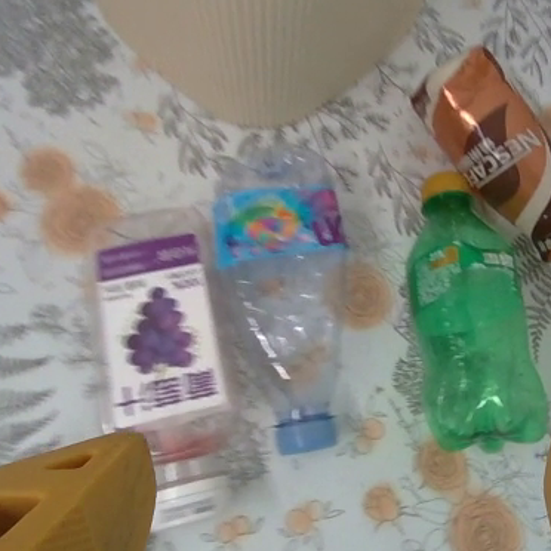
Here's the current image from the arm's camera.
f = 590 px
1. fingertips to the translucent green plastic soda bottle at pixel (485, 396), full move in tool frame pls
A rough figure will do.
7 cm right, 12 cm down, 15 cm forward
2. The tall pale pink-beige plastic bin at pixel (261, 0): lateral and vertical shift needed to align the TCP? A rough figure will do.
4 cm left, 5 cm up
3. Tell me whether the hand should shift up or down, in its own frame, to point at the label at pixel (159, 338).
down
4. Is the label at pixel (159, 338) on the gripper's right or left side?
left
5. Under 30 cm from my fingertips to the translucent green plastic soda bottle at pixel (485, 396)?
yep
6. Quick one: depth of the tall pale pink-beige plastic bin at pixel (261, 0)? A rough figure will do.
28 cm
